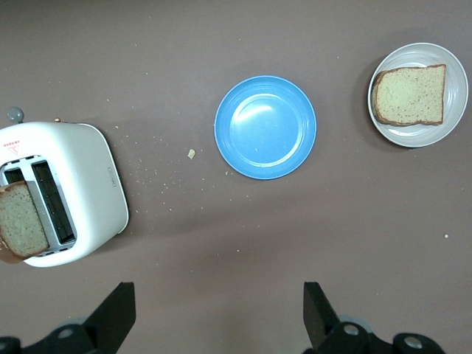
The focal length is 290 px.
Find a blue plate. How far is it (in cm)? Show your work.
Pixel: (266, 118)
Opposite edges: (214, 127), (316, 127)
Apparent size = 316 - 214 = 102 px
Real size: about 19.8 cm
Depth = focal length * real size / apparent size = 290 * 19.8 / 102 = 56.3 cm
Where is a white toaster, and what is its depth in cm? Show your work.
Pixel: (64, 162)
Opposite edges: (41, 122), (83, 256)
Apparent size = sqrt((83 - 41)^2 + (256 - 122)^2) = 140 px
Real size: about 21.0 cm
Depth = focal length * real size / apparent size = 290 * 21.0 / 140 = 43.5 cm
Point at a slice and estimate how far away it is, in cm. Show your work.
Pixel: (407, 94)
Opposite edges: (371, 97), (443, 94)
Apparent size = sqrt((443 - 371)^2 + (97 - 94)^2) = 72 px
Real size: about 13.8 cm
Depth = focal length * real size / apparent size = 290 * 13.8 / 72 = 55.6 cm
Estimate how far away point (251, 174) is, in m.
0.572
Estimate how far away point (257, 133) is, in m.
0.570
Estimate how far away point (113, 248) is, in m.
0.602
